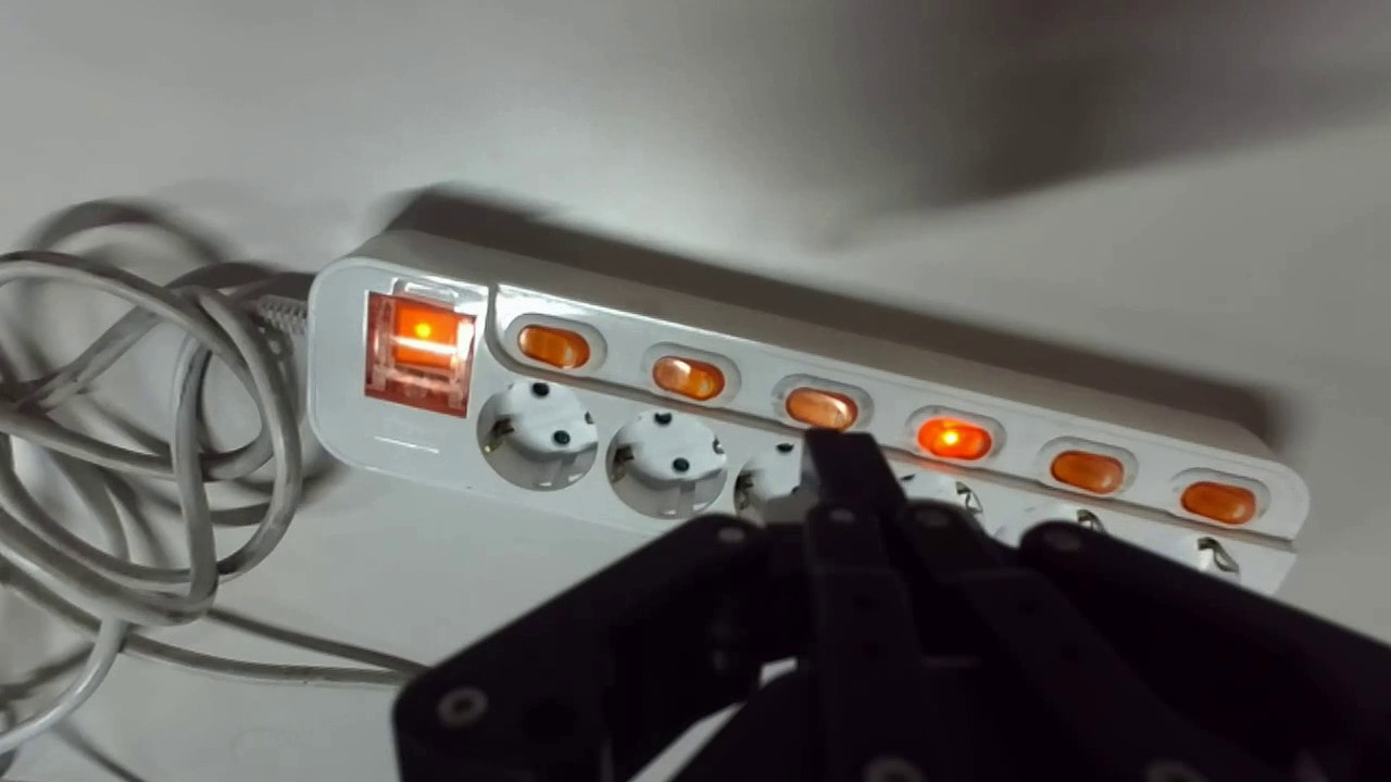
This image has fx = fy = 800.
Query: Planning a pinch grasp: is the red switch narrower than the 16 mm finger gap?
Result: no
